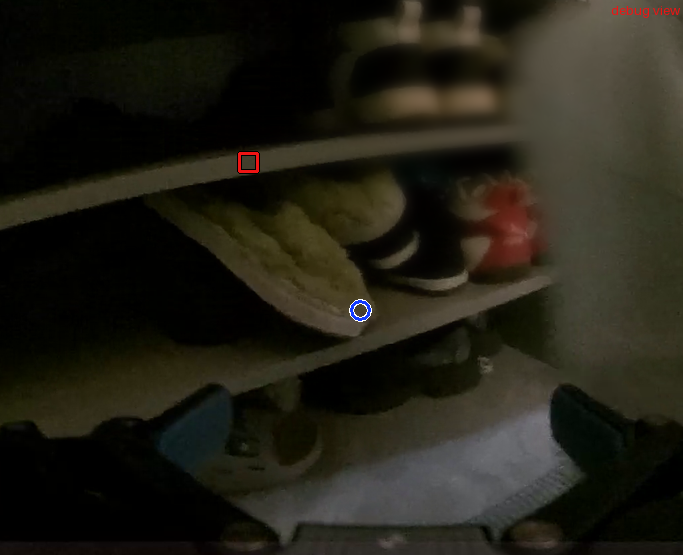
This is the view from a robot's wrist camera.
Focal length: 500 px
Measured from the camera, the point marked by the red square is 0.368 m away.
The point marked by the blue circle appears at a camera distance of 0.422 m.
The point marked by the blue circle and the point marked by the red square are 0.154 m apart.
